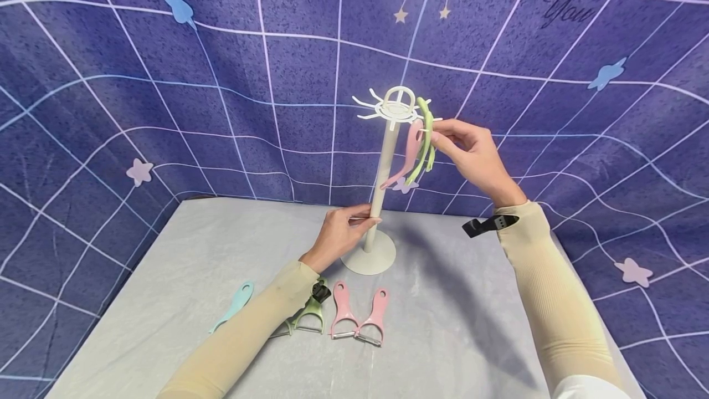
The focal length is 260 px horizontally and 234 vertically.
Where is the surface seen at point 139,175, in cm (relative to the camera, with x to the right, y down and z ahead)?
(-47.8, -5.7, 56.7)

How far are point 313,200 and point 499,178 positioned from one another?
458 mm

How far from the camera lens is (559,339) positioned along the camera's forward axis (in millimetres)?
337

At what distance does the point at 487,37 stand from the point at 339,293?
1.752 feet

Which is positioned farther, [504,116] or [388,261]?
[388,261]

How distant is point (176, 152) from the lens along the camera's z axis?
1.921 feet

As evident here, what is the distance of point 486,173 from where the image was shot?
0.35m

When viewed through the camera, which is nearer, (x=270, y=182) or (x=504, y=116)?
(x=504, y=116)

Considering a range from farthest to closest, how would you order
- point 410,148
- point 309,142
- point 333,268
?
1. point 333,268
2. point 309,142
3. point 410,148

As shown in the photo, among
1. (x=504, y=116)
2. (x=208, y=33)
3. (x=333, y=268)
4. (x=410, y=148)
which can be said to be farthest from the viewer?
(x=333, y=268)

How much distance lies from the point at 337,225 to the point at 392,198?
25.7 centimetres

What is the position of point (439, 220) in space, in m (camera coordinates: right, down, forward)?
(0.212, 0.065, 0.716)

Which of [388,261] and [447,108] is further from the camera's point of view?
[388,261]

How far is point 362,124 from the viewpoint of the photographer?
1.653ft

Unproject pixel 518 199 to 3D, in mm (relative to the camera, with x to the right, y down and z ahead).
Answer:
(214, 0, 360)

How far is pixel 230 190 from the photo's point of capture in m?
0.69

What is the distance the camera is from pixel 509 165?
0.53 meters

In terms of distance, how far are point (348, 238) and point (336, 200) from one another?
0.23 meters

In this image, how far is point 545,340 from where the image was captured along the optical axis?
1.149ft

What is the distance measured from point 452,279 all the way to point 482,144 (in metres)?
0.37

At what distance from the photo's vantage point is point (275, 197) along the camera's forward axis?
2.265 ft

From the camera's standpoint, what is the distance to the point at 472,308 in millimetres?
554

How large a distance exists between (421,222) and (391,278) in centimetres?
19.8
